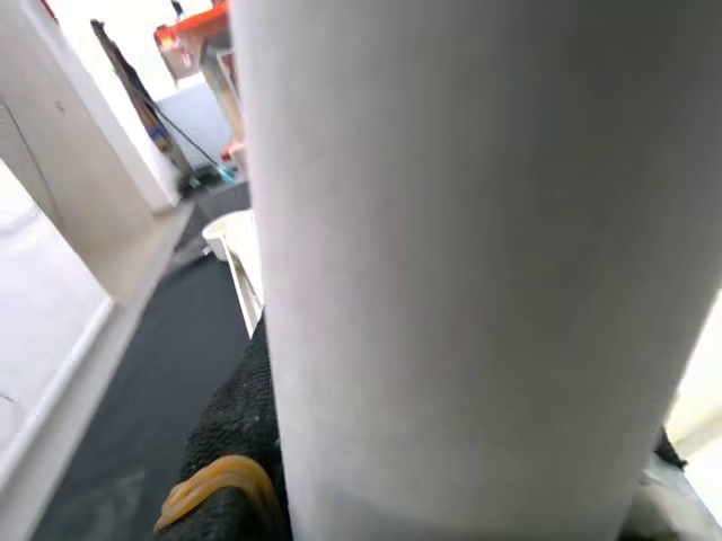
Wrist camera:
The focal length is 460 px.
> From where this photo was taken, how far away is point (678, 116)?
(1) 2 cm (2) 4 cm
2
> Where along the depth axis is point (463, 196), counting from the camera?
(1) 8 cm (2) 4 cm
2
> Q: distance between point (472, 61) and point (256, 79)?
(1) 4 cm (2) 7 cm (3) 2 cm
3
